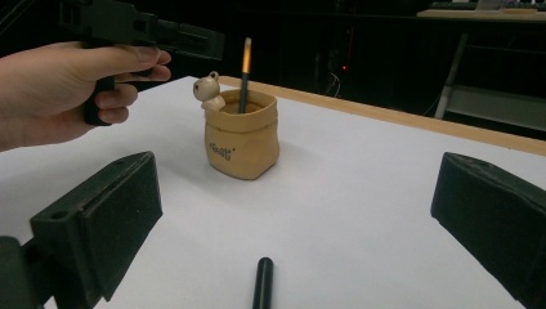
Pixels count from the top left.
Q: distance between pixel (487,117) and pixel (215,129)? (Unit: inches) Roughly 63.4 in.
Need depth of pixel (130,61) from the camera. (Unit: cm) Pixel (130,61) sits about 23.8 cm away.
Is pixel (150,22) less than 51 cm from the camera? Yep.
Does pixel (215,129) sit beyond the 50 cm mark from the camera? Nope.
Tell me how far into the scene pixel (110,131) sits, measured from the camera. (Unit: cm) Maybe 41.1 cm.
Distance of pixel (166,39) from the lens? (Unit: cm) 23.5 cm, roughly.
